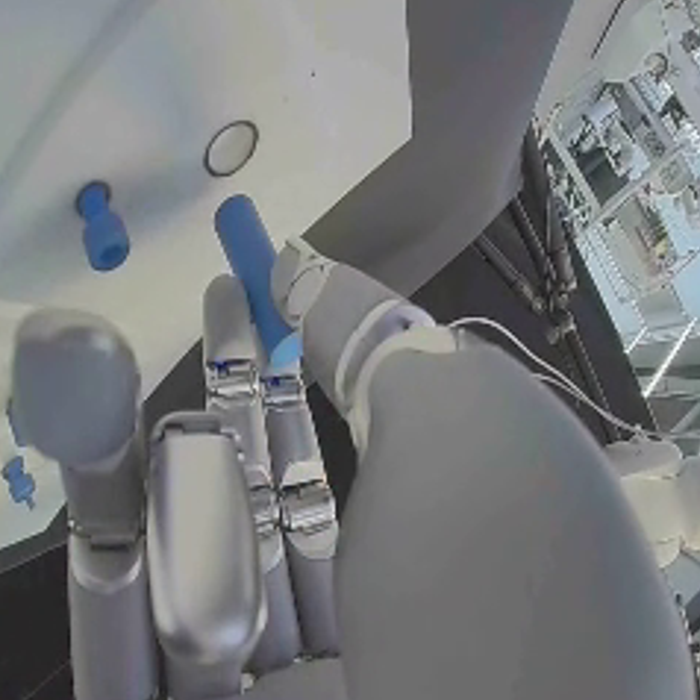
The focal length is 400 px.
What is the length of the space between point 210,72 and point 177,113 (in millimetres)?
14

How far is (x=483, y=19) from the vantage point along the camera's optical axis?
17.8cm

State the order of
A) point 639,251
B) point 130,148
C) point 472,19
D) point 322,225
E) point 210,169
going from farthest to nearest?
1. point 639,251
2. point 322,225
3. point 472,19
4. point 210,169
5. point 130,148

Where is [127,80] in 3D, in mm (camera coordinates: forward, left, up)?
(92, 60, 60)

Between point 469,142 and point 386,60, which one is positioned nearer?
point 386,60

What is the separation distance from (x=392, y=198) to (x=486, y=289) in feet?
1.341

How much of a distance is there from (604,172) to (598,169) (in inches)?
2.09

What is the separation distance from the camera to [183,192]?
0.463 feet

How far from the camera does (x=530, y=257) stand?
2.179 feet

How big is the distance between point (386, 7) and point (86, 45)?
0.109 metres

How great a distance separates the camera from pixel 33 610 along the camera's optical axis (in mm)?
600

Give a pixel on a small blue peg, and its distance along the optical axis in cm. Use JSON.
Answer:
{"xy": [104, 225], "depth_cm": 10.3}

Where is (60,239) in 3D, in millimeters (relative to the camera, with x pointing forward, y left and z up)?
(112, 96, 32)

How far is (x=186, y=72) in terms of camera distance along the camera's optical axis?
10.4cm

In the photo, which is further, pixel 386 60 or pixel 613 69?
pixel 613 69

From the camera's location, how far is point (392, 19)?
0.476ft

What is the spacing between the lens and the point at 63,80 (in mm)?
78

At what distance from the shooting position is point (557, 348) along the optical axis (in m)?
0.616
